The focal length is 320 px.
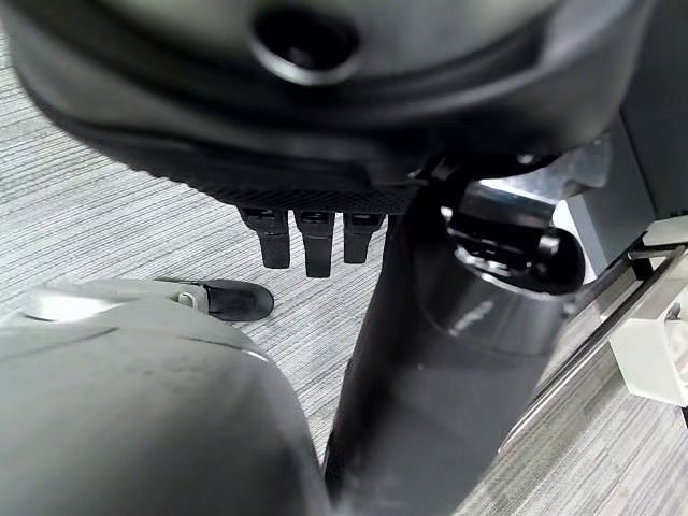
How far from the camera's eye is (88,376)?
0.14 m

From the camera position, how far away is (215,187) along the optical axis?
0.07 metres

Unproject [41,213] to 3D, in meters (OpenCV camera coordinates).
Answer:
(-0.484, -0.087, 0.493)

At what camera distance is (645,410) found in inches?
38.99

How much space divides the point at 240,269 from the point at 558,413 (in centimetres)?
84.9

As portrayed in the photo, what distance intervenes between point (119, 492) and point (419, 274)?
0.11m

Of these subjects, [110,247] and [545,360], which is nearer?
[545,360]

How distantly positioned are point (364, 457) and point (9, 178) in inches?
26.85

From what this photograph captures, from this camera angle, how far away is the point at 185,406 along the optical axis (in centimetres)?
13.6

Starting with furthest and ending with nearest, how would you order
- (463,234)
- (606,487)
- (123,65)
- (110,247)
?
(606,487) > (110,247) > (463,234) > (123,65)

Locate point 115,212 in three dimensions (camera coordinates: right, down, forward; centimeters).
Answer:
(-39.2, -9.4, 52.5)

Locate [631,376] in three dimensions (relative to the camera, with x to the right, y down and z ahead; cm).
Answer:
(77.2, 30.1, 92.6)

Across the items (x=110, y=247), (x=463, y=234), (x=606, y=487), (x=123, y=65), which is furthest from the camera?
(x=606, y=487)

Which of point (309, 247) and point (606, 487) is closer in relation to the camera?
point (309, 247)

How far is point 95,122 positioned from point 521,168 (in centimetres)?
7.1

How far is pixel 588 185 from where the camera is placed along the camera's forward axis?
6.2 centimetres

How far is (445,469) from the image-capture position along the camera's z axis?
0.07 meters

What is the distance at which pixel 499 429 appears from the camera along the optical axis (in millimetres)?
68

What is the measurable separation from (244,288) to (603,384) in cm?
98.6

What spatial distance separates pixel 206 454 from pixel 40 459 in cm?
5.0

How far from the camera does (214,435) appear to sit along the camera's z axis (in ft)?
0.42

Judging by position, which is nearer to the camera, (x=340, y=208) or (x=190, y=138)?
(x=190, y=138)

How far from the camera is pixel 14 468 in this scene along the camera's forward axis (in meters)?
0.10
